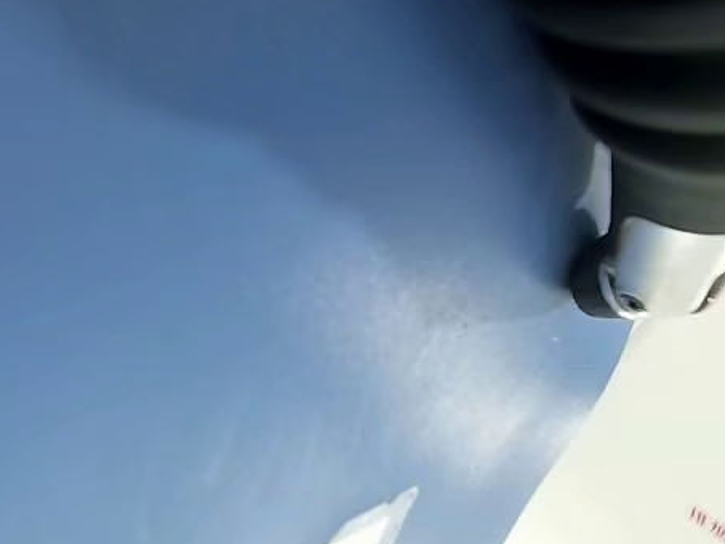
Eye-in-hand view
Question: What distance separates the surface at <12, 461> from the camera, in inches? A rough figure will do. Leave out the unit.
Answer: 2

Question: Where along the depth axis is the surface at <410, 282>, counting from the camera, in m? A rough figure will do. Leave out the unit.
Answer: 0.07

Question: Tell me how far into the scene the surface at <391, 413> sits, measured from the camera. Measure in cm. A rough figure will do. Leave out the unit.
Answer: 11

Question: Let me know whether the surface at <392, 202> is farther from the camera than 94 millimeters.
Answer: No.

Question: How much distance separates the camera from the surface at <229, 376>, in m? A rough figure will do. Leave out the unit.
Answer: 0.07

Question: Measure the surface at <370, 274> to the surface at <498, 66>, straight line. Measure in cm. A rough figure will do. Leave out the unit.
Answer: 3

